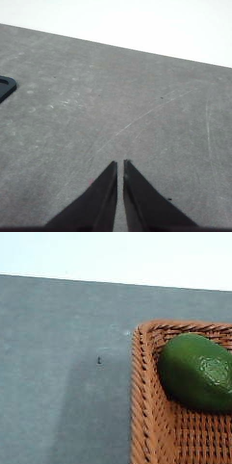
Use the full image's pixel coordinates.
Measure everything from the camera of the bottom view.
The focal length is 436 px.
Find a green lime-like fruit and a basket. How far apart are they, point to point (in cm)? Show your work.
Green lime-like fruit: at (202, 372), depth ≈ 34.9 cm
Basket: at (180, 430), depth ≈ 35.0 cm
Offset across the image ≈ 5.0 cm
Depth offset = 35.0 − 34.9 = 0.1 cm
Distance = √(offset across the image² + depth offset²) = √(5.0² + 0.1²) = 5.0 cm
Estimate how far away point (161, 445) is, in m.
0.289
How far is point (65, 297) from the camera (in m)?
0.638
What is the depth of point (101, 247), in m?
0.680
